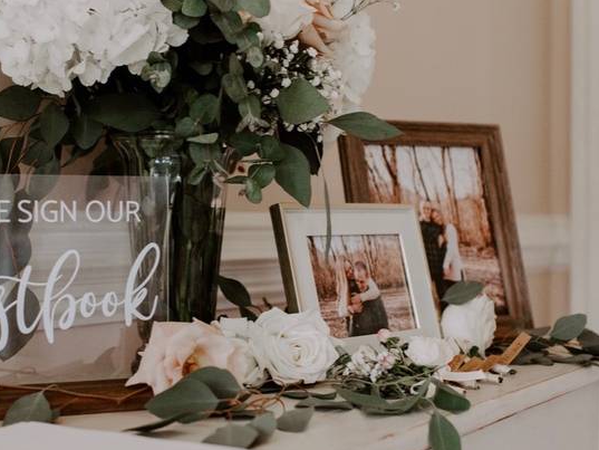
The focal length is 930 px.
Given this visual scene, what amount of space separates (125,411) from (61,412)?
0.06 m

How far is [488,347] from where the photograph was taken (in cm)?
124

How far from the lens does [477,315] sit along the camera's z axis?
1.19m

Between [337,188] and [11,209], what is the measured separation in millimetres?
853

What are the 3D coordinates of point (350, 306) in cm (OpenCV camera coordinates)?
(6, 9, 108)

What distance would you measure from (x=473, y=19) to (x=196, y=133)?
3.82ft

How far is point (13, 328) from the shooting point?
0.77 meters

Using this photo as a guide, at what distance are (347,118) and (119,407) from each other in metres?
0.37

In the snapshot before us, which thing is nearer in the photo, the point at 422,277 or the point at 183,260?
the point at 183,260

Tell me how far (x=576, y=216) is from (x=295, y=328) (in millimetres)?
1441

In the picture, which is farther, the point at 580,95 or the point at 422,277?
the point at 580,95

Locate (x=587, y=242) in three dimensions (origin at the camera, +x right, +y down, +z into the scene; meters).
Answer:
(0.66, 0.04, 2.17)

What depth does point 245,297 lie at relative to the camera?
106 cm

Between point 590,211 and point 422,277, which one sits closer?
point 422,277

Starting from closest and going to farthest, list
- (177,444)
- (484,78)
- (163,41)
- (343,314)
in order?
1. (177,444)
2. (163,41)
3. (343,314)
4. (484,78)

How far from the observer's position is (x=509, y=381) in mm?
1054

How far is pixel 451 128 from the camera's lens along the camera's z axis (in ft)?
4.70

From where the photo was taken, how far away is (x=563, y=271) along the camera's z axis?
2239 millimetres

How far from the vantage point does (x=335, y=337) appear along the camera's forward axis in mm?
1049

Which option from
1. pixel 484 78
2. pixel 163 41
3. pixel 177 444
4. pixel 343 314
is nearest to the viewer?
pixel 177 444

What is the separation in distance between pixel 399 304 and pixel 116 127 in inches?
17.3

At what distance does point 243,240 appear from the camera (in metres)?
1.32

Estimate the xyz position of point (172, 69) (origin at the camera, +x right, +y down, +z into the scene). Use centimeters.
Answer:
(-12, -15, 89)
